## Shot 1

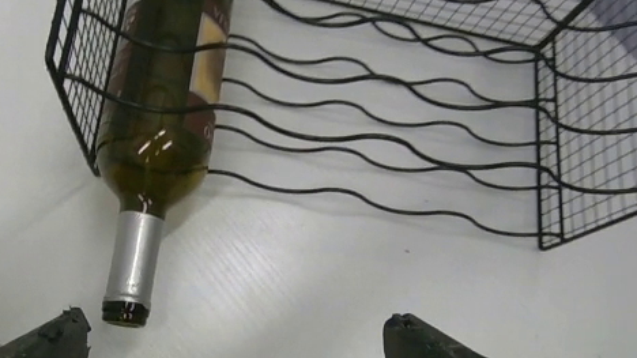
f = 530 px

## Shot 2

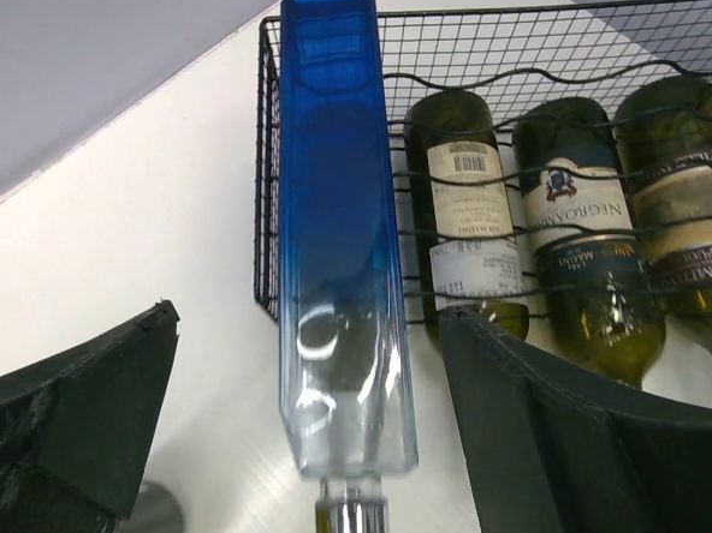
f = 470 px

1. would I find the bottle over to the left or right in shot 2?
right
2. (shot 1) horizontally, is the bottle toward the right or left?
left
